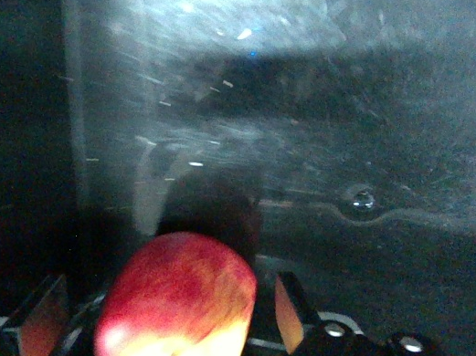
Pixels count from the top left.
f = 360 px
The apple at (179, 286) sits 0.016 m from the gripper's fingertips.
